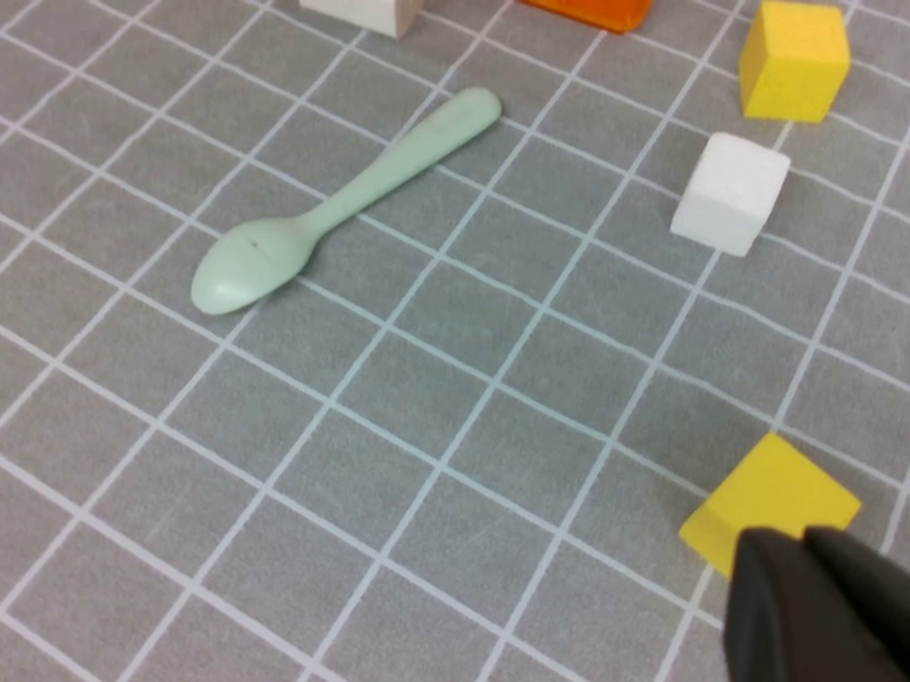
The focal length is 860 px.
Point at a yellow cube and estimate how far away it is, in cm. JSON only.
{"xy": [794, 60], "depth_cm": 35.5}
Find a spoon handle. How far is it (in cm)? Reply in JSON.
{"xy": [475, 107], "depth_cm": 37.2}
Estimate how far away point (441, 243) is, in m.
0.350
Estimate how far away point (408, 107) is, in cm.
38.4
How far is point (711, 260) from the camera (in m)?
0.348
